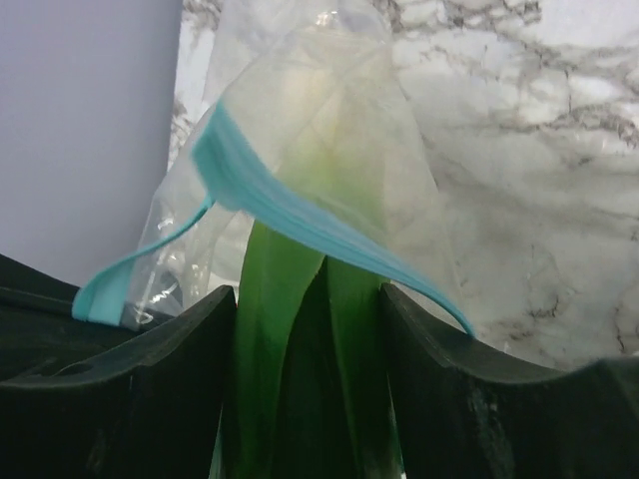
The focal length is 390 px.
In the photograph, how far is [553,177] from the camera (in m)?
0.21

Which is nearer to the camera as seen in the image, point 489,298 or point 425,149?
point 489,298

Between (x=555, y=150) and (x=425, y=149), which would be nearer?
(x=555, y=150)

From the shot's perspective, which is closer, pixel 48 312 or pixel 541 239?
pixel 48 312

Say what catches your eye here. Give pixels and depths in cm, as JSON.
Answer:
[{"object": "leek-like toy", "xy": [301, 330], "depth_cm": 11.1}]

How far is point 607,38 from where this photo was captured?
7.30 inches

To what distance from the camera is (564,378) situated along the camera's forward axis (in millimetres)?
40

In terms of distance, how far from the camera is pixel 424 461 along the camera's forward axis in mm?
82

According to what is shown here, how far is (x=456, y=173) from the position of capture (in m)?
0.25

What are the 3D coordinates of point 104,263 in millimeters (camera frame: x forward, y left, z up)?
(603, 337, -35)

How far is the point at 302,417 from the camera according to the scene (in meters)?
0.10

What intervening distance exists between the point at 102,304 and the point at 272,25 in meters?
0.33

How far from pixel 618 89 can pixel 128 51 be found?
538 millimetres

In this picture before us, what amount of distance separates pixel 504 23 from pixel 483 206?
103 millimetres

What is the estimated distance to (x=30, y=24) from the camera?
17.10 inches

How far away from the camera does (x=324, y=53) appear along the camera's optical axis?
29.8 cm

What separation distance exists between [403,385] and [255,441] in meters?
0.04

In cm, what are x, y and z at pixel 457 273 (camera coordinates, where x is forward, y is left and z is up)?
(25.2, -8.7, -2.1)
